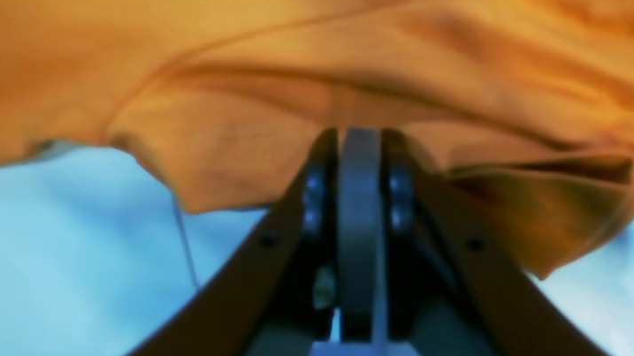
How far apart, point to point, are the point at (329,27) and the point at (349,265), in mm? 60 mm
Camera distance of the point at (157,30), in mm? 132 mm
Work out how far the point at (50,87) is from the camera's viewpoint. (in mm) 145 mm
